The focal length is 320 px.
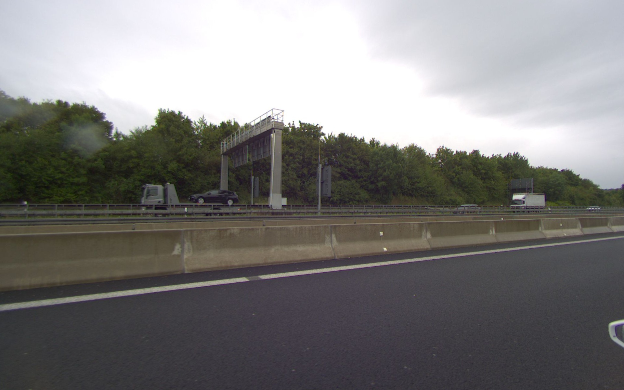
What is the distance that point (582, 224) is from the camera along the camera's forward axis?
15.6m

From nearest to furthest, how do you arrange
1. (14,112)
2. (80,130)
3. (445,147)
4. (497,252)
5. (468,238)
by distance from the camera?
1. (497,252)
2. (468,238)
3. (80,130)
4. (14,112)
5. (445,147)

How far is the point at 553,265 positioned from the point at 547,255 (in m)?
1.60

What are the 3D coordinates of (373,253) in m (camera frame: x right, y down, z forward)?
(1.59, 1.43, 8.54)

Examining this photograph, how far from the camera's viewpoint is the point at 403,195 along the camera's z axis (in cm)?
6215

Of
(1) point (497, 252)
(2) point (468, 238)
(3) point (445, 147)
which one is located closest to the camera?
(1) point (497, 252)

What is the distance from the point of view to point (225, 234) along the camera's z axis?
6.73 m

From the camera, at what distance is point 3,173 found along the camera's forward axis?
103 ft

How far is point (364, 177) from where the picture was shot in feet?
187

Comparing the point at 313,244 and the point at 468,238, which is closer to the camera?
the point at 313,244

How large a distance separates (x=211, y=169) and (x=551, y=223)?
3736cm

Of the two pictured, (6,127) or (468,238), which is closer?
(468,238)

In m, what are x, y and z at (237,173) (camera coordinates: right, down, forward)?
(-10.90, -3.30, 45.32)

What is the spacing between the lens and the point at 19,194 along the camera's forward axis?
33.3m

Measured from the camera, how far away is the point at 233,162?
128 feet

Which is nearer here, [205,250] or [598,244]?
[205,250]

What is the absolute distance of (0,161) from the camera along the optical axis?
31.1m

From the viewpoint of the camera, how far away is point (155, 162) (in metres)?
37.5

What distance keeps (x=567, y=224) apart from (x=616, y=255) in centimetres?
684

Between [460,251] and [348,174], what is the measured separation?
46.2 m

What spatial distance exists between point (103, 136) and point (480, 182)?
7534cm

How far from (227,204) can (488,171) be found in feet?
234

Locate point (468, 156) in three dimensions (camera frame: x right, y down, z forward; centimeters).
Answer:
(3646, -923, 7567)
